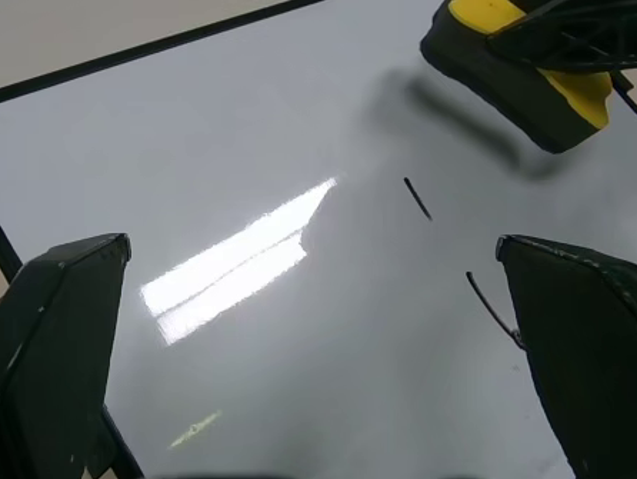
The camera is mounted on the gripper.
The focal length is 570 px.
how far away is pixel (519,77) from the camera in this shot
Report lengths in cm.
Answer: Roughly 19.2cm.
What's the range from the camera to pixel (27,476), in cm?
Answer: It's 6.3cm away.
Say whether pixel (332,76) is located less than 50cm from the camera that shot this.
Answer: Yes.
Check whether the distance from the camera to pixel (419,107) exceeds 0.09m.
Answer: Yes.
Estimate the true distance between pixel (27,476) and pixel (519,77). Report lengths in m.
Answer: It comes to 0.183m.
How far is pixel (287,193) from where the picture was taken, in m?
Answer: Roughly 0.188m from the viewpoint.
